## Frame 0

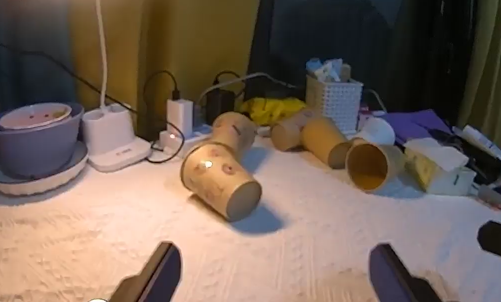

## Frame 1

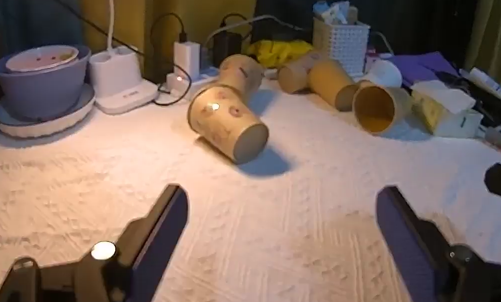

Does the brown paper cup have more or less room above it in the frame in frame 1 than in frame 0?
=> Less
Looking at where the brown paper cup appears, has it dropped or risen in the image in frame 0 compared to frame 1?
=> Dropped
